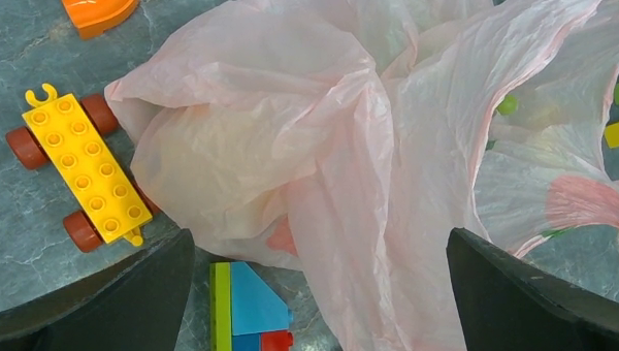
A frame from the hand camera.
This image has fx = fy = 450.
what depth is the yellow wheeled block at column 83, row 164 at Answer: about 28.4 centimeters
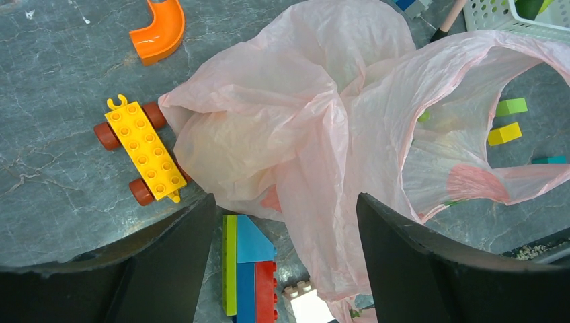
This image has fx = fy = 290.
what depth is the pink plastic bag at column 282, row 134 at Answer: about 22.3 centimeters
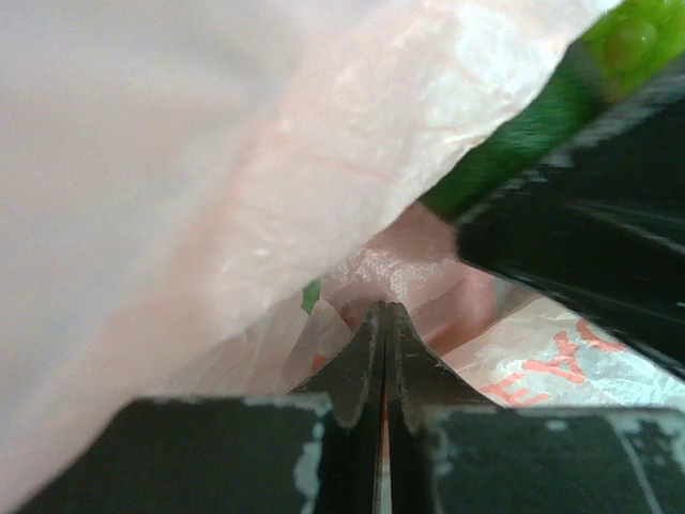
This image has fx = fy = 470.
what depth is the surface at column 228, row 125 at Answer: about 15.4 centimeters
